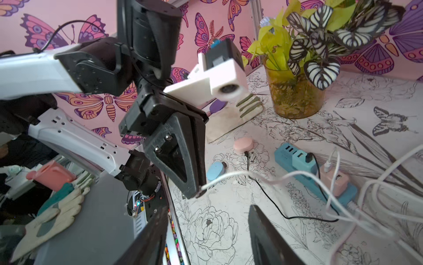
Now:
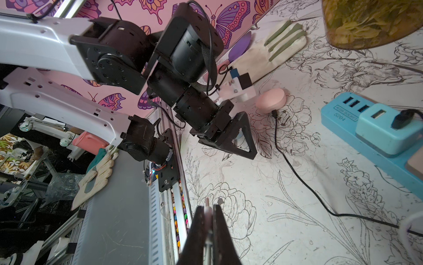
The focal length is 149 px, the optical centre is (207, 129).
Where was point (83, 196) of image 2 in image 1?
[33, 241]
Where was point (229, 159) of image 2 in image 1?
[214, 187]
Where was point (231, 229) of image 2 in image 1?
[219, 242]
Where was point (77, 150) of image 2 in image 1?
[21, 186]
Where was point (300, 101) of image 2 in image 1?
[261, 146]
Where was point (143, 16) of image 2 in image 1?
hidden
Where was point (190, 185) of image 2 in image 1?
[180, 212]
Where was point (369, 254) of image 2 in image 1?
[305, 239]
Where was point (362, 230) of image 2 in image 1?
[301, 225]
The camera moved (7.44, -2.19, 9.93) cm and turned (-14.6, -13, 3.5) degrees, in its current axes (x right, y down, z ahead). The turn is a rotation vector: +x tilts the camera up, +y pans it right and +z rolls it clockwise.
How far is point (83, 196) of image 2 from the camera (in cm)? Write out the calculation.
Match in image 1: (33, 241)
Lens distortion: small, but non-square pixels can throw off triangulation
Depth by eye ~ 64.6 cm
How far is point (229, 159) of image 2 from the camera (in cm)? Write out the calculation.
Match in image 1: (214, 187)
Lens distortion: small, but non-square pixels can throw off triangulation
Depth by eye ~ 32.8 cm
